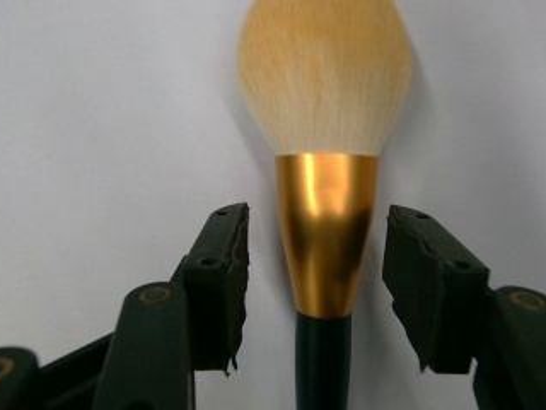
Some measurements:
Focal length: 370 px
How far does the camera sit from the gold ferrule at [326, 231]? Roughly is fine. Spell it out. Eighty-six millimetres.
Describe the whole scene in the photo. A makeup brush with fluffy pale bristles, a shiny gold metal collar and a dark handle lies on a plain, light surface. Two dark gripper jaws reach in from the lower left and lower right, one on either side of it.
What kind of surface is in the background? It is a plain, smooth surface in a whitish grey colour.
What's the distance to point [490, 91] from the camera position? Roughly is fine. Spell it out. One hundred seventeen millimetres.
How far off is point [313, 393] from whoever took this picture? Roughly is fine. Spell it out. Ninety-one millimetres.
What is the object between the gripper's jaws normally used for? Applying makeup powder
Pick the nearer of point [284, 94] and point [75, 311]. Point [284, 94].
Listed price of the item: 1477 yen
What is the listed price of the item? The listed price is 1477 yen.
